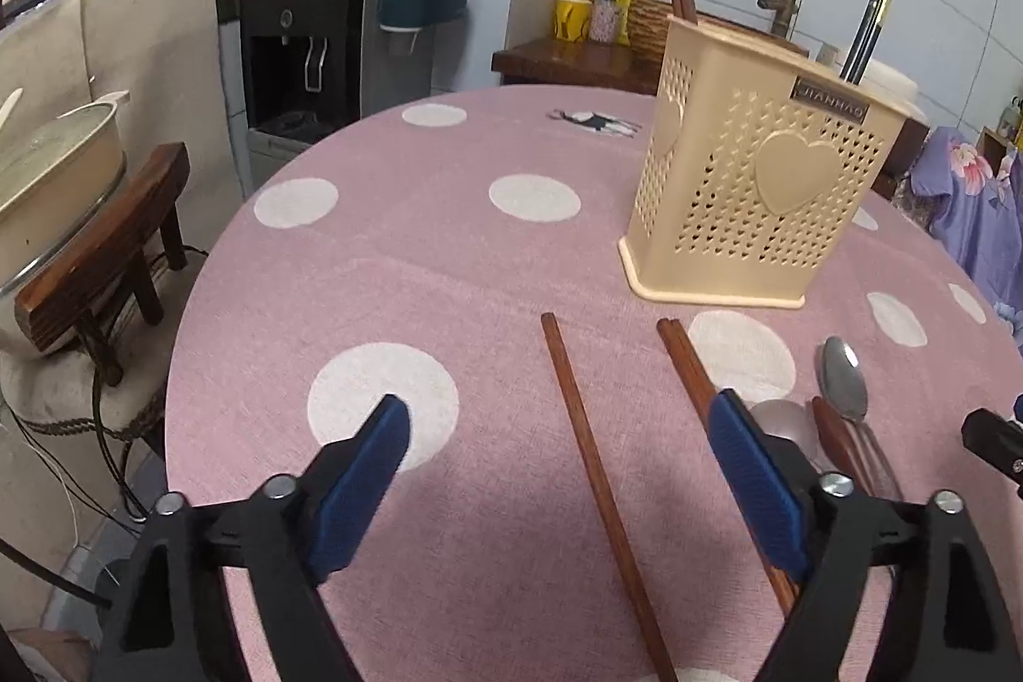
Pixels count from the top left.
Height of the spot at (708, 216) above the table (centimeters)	6.1
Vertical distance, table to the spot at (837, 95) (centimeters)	14.6
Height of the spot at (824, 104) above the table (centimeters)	13.9
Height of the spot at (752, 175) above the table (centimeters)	9.0
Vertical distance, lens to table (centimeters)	16.6
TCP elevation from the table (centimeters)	5.7
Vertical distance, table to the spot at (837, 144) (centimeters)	12.0
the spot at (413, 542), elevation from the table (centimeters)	0.0
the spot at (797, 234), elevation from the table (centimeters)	5.8
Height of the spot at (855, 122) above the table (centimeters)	13.6
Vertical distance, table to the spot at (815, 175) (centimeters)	9.9
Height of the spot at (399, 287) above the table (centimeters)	0.0
